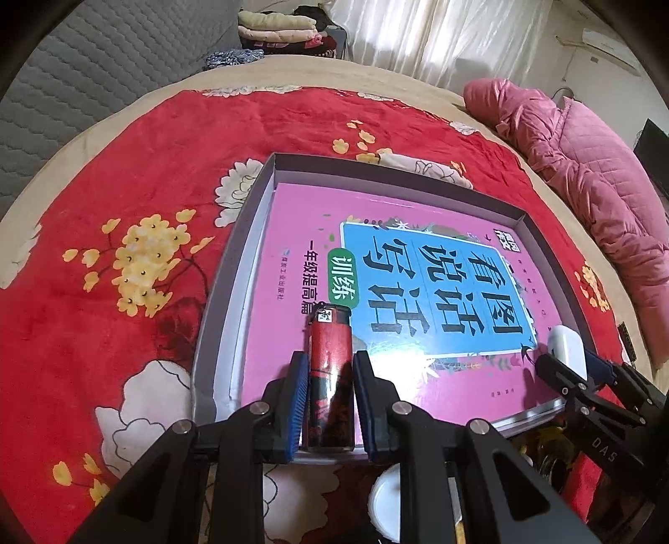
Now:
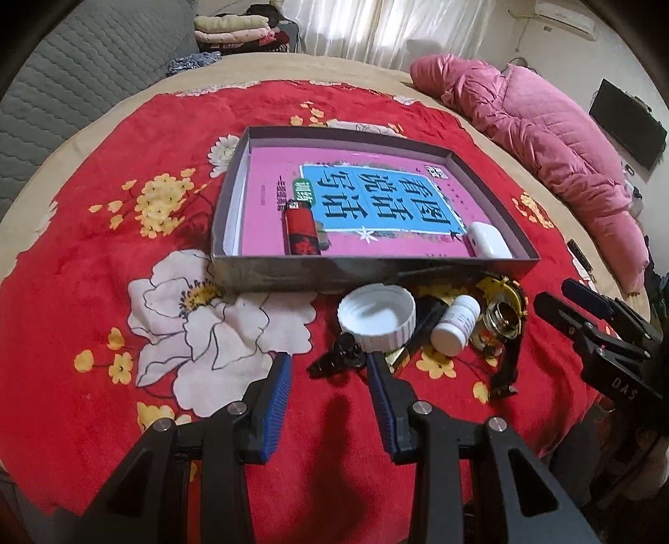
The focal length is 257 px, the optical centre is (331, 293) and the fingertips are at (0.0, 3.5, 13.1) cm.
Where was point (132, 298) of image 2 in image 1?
[101, 430]
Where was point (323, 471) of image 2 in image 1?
out of view
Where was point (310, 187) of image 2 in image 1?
[353, 268]
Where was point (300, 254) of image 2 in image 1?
[325, 420]
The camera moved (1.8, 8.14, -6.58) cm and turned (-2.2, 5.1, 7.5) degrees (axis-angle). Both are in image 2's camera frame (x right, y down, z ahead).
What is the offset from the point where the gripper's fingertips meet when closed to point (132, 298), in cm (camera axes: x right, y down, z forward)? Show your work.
Match in image 1: (101, 430)
Lens distortion: too large to triangulate
Depth: about 13.7 cm
Right of the camera: about -13.6 cm
Down from the camera: about 0.4 cm
Offset = (right, down, depth) - fingertips = (-13.6, 0.4, 13.7) - (0.0, 3.5, 13.1) = (-13.6, -3.1, 0.6) cm
Would closing now pinch that exact spot? no
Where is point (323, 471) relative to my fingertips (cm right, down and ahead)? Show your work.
Match in image 1: out of view, so can't triangulate
Depth: about 11.7 cm
Right of the camera: about -0.4 cm
Down from the camera: about 9.9 cm
Offset = (right, down, depth) - fingertips = (-0.4, 9.9, 11.7) - (0.0, 3.5, 13.1) = (-0.4, 6.4, -1.4) cm
Would closing now pinch that exact spot? no
